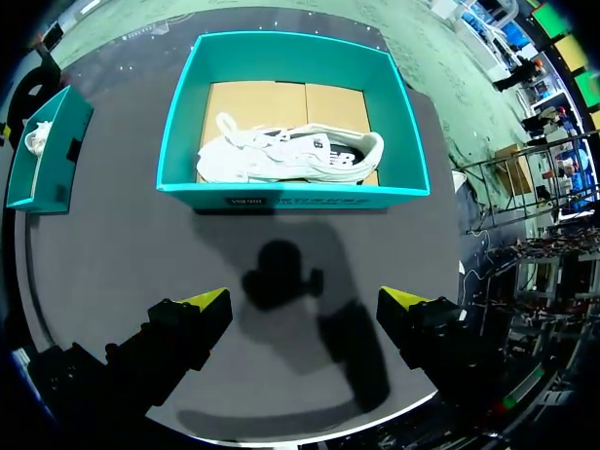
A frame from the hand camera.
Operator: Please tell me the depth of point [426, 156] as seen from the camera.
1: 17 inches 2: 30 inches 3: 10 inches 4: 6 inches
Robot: 1
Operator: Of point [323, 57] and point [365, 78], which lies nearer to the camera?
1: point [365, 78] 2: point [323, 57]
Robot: 2
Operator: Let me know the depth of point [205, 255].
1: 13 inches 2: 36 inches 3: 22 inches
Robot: 1
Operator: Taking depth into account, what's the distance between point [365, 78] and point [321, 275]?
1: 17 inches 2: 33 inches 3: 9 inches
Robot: 1
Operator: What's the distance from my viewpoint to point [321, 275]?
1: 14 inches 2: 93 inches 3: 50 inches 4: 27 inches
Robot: 1
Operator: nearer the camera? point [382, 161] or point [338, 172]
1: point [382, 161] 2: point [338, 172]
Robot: 2
